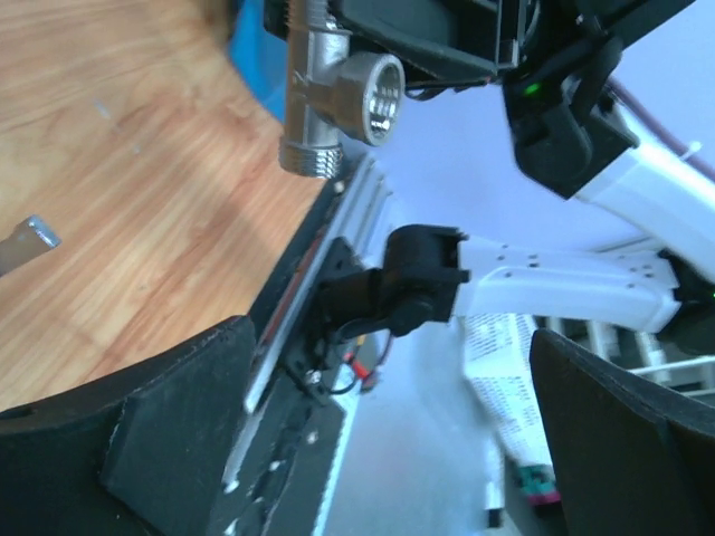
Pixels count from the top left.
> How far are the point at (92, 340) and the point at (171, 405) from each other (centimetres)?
Approx. 22.4 centimetres
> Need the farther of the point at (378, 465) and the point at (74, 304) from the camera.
The point at (378, 465)
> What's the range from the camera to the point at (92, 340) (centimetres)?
Approx. 28.6 centimetres
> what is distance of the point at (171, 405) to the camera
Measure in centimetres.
Approx. 9.6 centimetres
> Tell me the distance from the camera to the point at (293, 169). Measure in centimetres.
Approx. 15.4 centimetres
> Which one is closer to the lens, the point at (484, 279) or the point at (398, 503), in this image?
The point at (484, 279)
